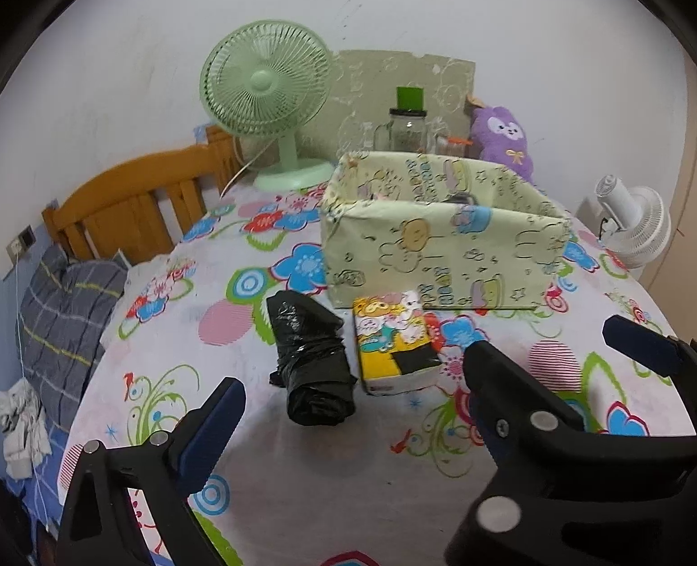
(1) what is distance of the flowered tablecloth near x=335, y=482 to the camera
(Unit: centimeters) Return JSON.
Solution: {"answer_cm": 12.7}
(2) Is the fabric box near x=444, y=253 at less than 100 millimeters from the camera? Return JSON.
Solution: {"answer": false}
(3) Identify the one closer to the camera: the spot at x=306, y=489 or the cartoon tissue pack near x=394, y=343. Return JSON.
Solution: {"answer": "spot at x=306, y=489"}
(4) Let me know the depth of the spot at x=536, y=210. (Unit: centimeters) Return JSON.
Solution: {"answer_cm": 20.6}
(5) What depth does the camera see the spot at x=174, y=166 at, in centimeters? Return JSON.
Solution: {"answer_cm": 56.6}
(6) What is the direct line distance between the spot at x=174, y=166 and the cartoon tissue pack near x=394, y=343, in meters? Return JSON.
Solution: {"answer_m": 0.705}
